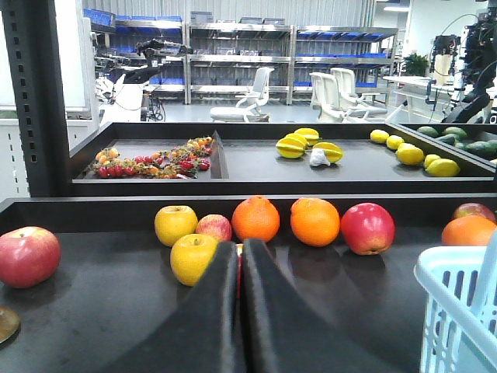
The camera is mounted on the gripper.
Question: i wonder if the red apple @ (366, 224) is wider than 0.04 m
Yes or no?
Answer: yes

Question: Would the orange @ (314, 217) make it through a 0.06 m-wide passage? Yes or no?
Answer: no

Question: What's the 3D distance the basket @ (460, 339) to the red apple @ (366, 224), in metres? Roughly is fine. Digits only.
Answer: 0.33

